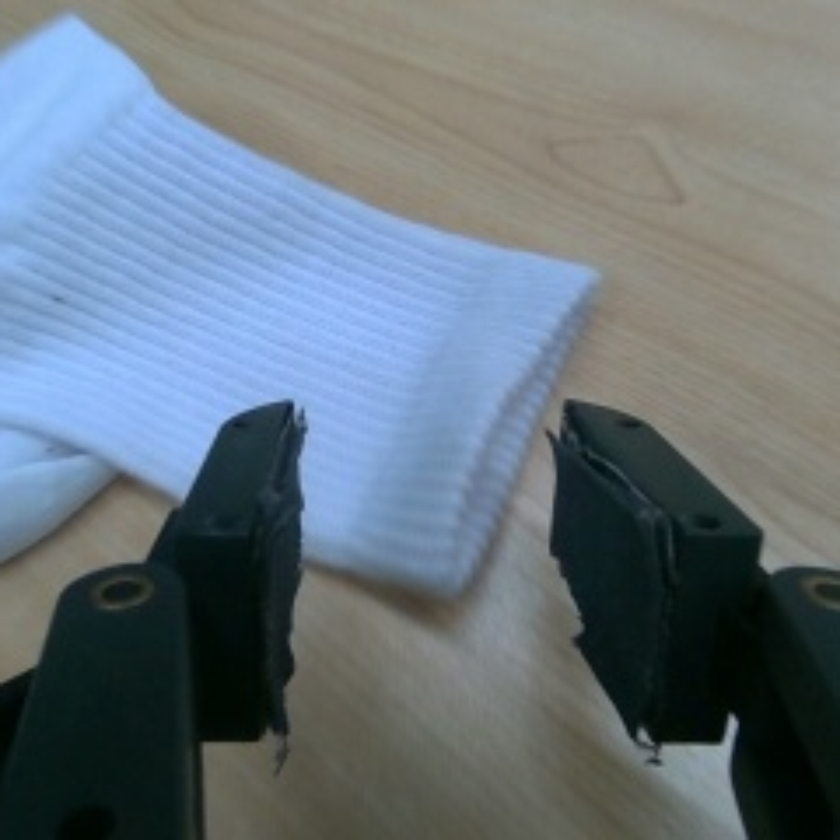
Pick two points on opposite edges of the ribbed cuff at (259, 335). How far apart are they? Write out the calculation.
Real size ≈ 11.1 cm
Edges: (12, 236), (522, 441)
Size in the image = sqrt((522 - 12)^2 + (441 - 236)^2) = 550 px
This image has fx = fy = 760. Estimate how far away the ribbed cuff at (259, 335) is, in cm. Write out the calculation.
Depth = focal length * real size / size in the image = 760 * 11.1 / 550 = 15.3 cm
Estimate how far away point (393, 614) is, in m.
0.132
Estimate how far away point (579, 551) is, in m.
0.090
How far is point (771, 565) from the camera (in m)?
0.125
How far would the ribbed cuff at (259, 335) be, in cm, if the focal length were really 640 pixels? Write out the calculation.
Depth = focal length * real size / size in the image = 640 * 11.1 / 550 = 12.9 cm
